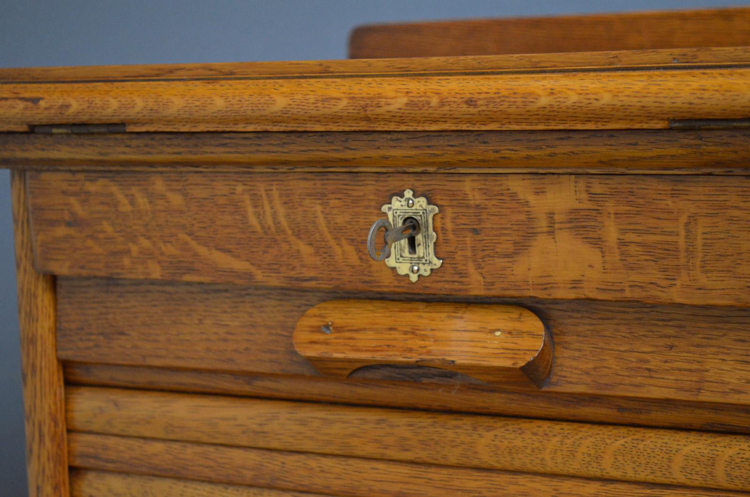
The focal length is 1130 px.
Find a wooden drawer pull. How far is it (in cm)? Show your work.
Position in the image: (426, 338)
Edge pixels: (296, 329), (552, 348)
Apparent size = sqrt((552 - 296)**2 + (348 - 329)**2) = 257 px
Real size ~ 12.5 cm
Depth = focal length * real size / apparent size = 1130 * 12.5 / 257 = 55.0 cm
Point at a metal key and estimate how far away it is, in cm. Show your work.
Position in the image: (390, 236)
Edge pixels: (367, 248), (416, 222)
Apparent size = sqrt((416 - 367)**2 + (248 - 222)**2) = 55 px
Real size ~ 2.7 cm
Depth = focal length * real size / apparent size = 1130 * 2.7 / 55 = 55.5 cm
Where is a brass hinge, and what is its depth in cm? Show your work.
Position in the image: (77, 129)
Edge pixels: (31, 129), (124, 128)
Apparent size = sqrt((124 - 31)**2 + (129 - 128)**2) = 93 px
Real size ~ 4.7 cm
Depth = focal length * real size / apparent size = 1130 * 4.7 / 93 = 57.1 cm
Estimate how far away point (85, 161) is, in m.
0.585
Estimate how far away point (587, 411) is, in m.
0.564
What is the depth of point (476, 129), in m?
0.517
